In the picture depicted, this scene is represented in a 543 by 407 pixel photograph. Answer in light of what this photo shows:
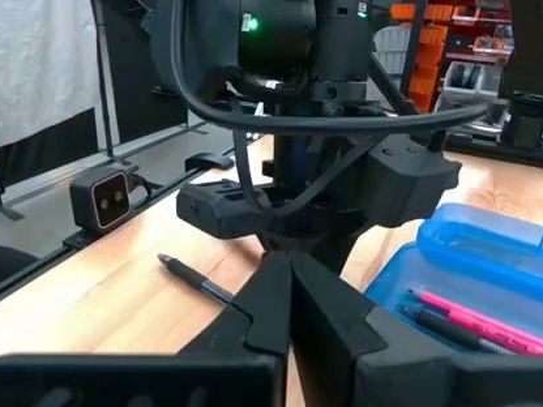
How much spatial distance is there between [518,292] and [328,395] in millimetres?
292

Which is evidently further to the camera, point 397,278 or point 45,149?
point 45,149

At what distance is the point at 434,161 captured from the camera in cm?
23.7

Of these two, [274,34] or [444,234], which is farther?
[444,234]

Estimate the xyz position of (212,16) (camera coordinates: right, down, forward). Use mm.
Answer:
(-27, -84, 186)

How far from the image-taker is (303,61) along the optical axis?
0.238 meters

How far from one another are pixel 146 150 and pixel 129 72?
1.800ft

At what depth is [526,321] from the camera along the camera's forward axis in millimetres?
296

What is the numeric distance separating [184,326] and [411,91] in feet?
8.335

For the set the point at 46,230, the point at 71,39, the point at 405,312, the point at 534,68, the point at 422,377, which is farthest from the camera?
the point at 71,39

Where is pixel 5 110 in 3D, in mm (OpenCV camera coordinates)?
(-1290, -453, 1964)

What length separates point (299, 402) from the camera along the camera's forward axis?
0.797ft

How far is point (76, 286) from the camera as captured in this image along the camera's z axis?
31.3 centimetres

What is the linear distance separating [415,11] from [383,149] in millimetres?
2538

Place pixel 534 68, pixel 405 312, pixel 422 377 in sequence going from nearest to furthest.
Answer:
pixel 422 377, pixel 405 312, pixel 534 68

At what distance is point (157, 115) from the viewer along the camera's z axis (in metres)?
3.069

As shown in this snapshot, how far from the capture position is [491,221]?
0.398 metres

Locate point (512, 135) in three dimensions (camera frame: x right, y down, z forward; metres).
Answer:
(0.345, -0.099, 0.631)

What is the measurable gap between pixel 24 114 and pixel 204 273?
7.122ft

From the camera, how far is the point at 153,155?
2.871 metres

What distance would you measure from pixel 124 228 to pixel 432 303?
0.267 m

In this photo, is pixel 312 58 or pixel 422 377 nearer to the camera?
pixel 422 377

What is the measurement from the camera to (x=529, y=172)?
23.35 inches
